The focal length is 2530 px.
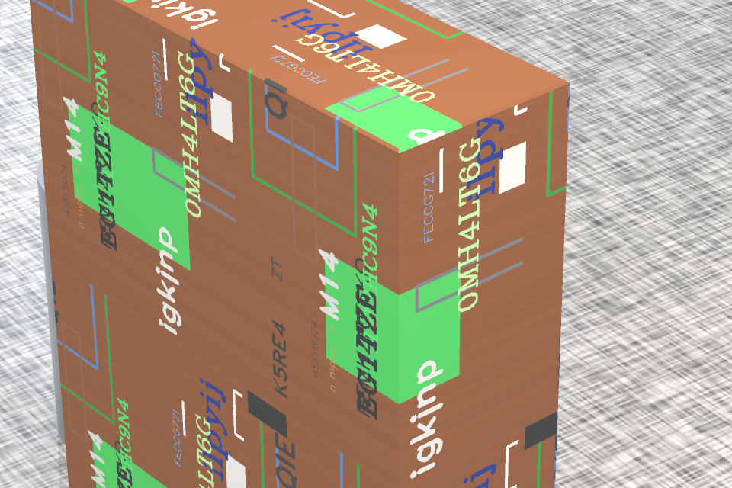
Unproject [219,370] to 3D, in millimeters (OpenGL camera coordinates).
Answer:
(-42, -36, -720)

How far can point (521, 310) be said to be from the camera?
0.673 m

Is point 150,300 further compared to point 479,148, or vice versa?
point 150,300

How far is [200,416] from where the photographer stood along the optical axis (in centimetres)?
73.7

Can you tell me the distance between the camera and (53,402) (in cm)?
92.6

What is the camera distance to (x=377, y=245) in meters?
0.638

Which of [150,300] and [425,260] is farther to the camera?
[150,300]

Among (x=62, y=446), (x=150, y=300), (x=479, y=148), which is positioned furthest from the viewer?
(x=62, y=446)

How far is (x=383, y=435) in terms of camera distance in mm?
665

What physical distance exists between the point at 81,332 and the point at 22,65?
1.361 feet

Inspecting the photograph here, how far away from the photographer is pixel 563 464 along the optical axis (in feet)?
2.920

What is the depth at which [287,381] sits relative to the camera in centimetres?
69.3

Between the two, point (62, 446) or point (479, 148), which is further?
point (62, 446)

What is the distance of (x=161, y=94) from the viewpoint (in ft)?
2.278

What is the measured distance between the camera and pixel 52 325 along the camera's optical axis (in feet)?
2.888

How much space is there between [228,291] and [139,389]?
2.86 inches

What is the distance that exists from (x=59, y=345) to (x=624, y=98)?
41.7 cm

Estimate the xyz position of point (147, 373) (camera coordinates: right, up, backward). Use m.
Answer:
(-0.065, -0.038, -0.753)

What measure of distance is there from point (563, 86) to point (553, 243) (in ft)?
0.151

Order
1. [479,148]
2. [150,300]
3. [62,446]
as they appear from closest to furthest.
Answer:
1. [479,148]
2. [150,300]
3. [62,446]

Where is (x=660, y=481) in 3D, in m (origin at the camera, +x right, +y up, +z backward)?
(0.103, -0.083, -0.881)

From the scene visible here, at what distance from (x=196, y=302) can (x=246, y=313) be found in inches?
0.96

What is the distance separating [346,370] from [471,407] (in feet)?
0.116
